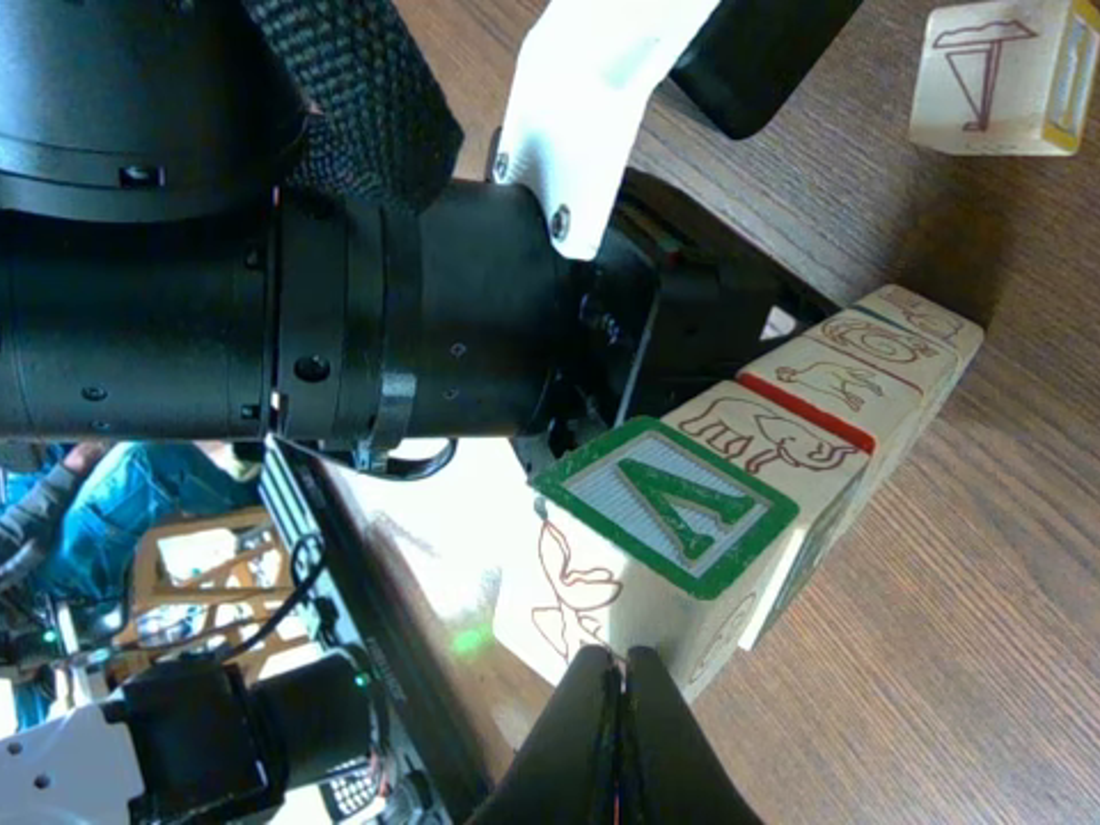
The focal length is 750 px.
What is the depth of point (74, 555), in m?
1.437
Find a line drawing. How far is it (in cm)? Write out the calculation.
Position in the image: (972, 44)
Edge pixels: (932, 43), (995, 77)
Size in the image = √((995 − 932)² + (77 − 43)²) = 72 px
Physical size ≈ 1.7 cm
Distance = focal length × physical size ÷ size in the image = 750 × 1.7 ÷ 72 = 17.7 cm
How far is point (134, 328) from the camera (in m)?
0.116
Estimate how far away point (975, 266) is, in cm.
20.1
